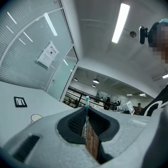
1. The spot at column 63, row 93 — depth? Use m.
2.16 metres
2. By what amount is the spot at column 131, row 98 deeper than the spot at column 62, row 86? Use m.
1.98 metres
3. How far from the spot at column 45, row 106 is the spot at column 109, row 92? Use m.
4.88 metres
4. By what amount is the spot at column 72, row 68 deeper than the spot at column 45, row 106? Use m.
1.76 metres
